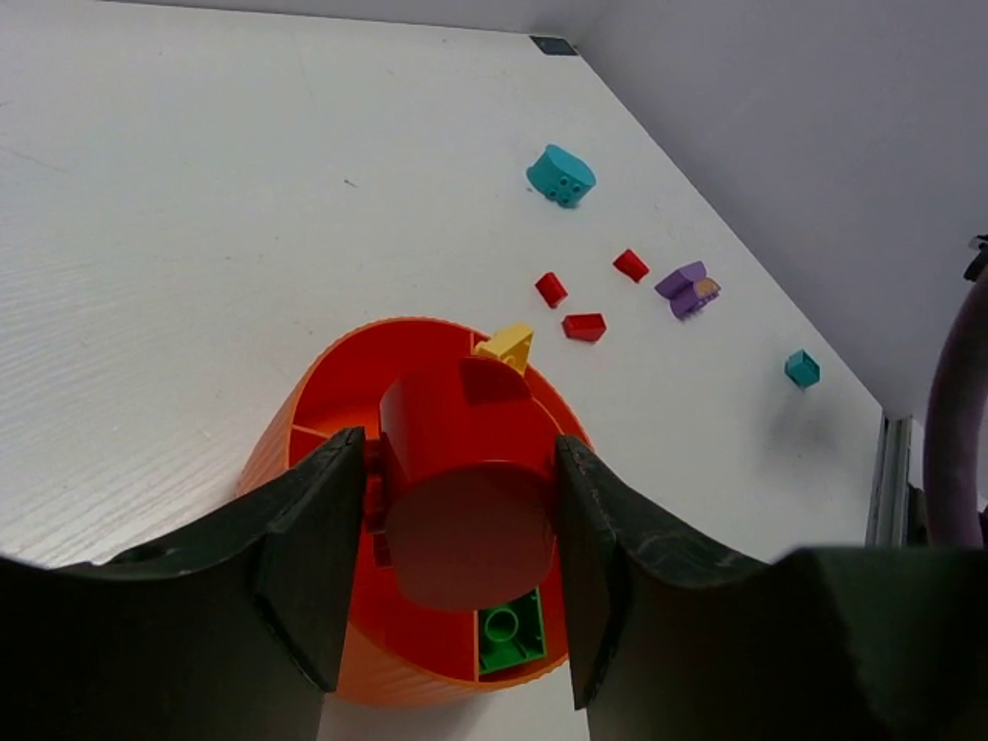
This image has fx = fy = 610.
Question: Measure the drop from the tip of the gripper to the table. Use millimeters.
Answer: 163 mm

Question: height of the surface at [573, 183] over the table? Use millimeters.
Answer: 26 mm

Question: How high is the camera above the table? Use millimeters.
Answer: 275 mm

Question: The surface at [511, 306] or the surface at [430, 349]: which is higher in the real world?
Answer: the surface at [430, 349]

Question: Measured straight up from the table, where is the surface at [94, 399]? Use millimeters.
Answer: 0 mm

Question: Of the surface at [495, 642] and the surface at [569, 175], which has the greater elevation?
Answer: the surface at [495, 642]

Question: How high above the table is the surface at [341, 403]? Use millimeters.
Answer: 32 mm

